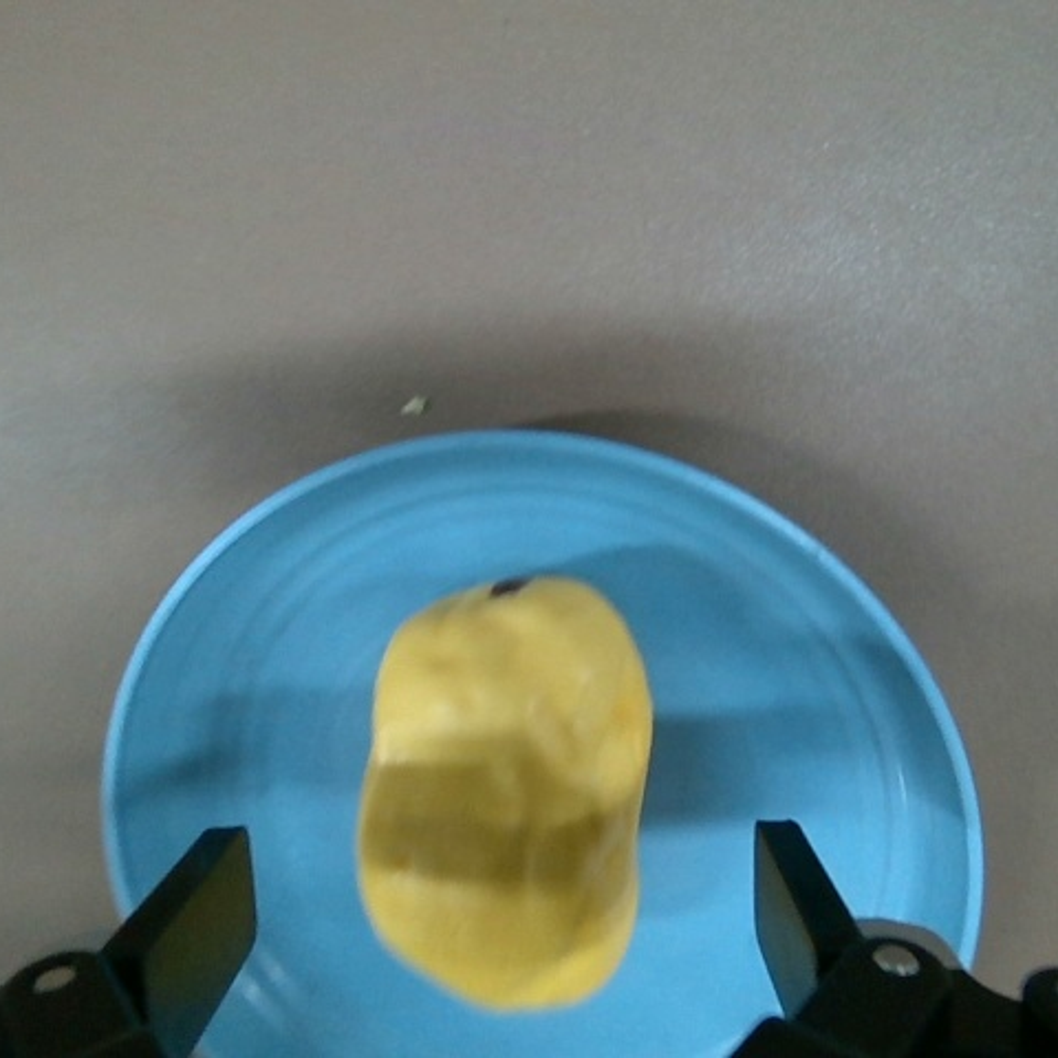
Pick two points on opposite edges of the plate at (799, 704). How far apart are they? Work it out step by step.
Actual size ≈ 18.9 cm
Opposite edges: (109, 743), (962, 743)
Size in pixels = 962 - 109 = 853 px
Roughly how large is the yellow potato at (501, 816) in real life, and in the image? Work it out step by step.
Actual size ≈ 8.5 cm
Opposite edges: (486, 1005), (521, 583)
Size in pixels = √((521 - 486)² + (1005 - 583)²) = 423 px
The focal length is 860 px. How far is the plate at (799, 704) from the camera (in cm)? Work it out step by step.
Depth = focal length × actual size / size in pixels = 860 × 18.9 / 853 = 19.1 cm
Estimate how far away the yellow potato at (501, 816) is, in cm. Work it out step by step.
Depth = focal length × actual size / size in pixels = 860 × 8.5 / 423 = 17.3 cm
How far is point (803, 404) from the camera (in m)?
0.19
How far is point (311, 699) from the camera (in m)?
0.21
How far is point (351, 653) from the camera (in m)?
0.21
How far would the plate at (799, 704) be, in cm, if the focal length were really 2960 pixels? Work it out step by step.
Depth = focal length × actual size / size in pixels = 2960 × 18.9 / 853 = 65.6 cm
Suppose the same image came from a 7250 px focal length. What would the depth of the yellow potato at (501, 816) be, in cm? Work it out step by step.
Depth = focal length × actual size / size in pixels = 7250 × 8.5 / 423 = 145.7 cm
